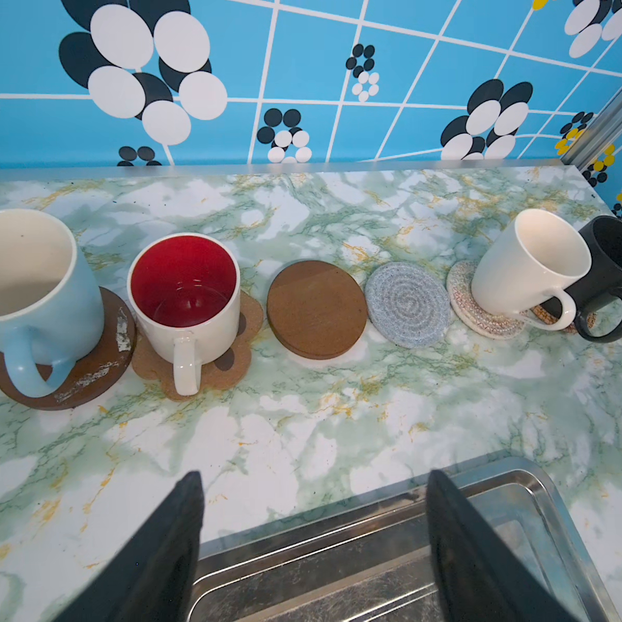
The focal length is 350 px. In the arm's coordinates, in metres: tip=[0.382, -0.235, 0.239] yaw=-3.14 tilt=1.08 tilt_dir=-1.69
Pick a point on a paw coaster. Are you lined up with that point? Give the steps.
Paw coaster: pixel (224, 366)
Going straight down, the gripper lands at: (248, 525)
Error right in the image ≈ -0.034 m
Error up in the image ≈ 0.120 m
Image right, in the arm's axes = (cos(yaw), sin(yaw)) = (cos(-3.14), sin(-3.14)) = (-1.000, -0.002)
Image up, in the arm's axes = (-sin(yaw), cos(yaw)) = (0.002, -1.000)
Move = error right · image right + error up · image up = -0.034 · (-1.000, -0.002) + 0.120 · (0.002, -1.000) = (0.034, -0.120) m
New position = tip + move = (0.382, -0.235) + (0.034, -0.120) = (0.416, -0.355) m
Distance to move = √(0.034² + (-0.120)²) = 0.125 m
Lined up (within 0.02 m)? 0.125 ≥ 0.02, so no
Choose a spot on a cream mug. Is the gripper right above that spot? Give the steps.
Cream mug: pixel (526, 270)
Going straight down, the gripper lands at: (248, 525)
Error right in the image ≈ 0.242 m
Error up in the image ≈ 0.194 m
Image right, in the arm's axes = (cos(yaw), sin(yaw)) = (cos(-3.14), sin(-3.14)) = (-1.000, -0.002)
Image up, in the arm's axes = (-sin(yaw), cos(yaw)) = (0.002, -1.000)
Move = error right · image right + error up · image up = 0.242 · (-1.000, -0.002) + 0.194 · (0.002, -1.000) = (-0.242, -0.194) m
New position = tip + move = (0.382, -0.235) + (-0.242, -0.194) = (0.140, -0.429) m
Distance to move = √((-0.242)² + (-0.194)²) = 0.310 m
Lined up (within 0.02 m)? 0.310 ≥ 0.02, so no
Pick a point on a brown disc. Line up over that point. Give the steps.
Brown disc: pixel (95, 371)
Going straight down, the gripper lands at: (248, 525)
Error right in the image ≈ -0.146 m
Error up in the image ≈ 0.107 m
Image right, in the arm's axes = (cos(yaw), sin(yaw)) = (cos(-3.14), sin(-3.14)) = (-1.000, -0.002)
Image up, in the arm's axes = (-sin(yaw), cos(yaw)) = (0.002, -1.000)
Move = error right · image right + error up · image up = -0.146 · (-1.000, -0.002) + 0.107 · (0.002, -1.000) = (0.146, -0.107) m
New position = tip + move = (0.382, -0.235) + (0.146, -0.107) = (0.528, -0.342) m
Distance to move = √(0.146² + (-0.107)²) = 0.181 m
Lined up before moving (within 0.02 m)? 0.181 ≥ 0.02, so no
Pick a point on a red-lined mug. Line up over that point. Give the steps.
Red-lined mug: pixel (187, 301)
Going straight down, the gripper lands at: (248, 525)
Error right in the image ≈ -0.078 m
Error up in the image ≈ 0.176 m
Image right, in the arm's axes = (cos(yaw), sin(yaw)) = (cos(-3.14), sin(-3.14)) = (-1.000, -0.002)
Image up, in the arm's axes = (-sin(yaw), cos(yaw)) = (0.002, -1.000)
Move = error right · image right + error up · image up = -0.078 · (-1.000, -0.002) + 0.176 · (0.002, -1.000) = (0.078, -0.176) m
New position = tip + move = (0.382, -0.235) + (0.078, -0.176) = (0.460, -0.411) m
Distance to move = √(0.078² + (-0.176)²) = 0.193 m
Lined up before moving (within 0.02 m)? 0.193 ≥ 0.02, so no
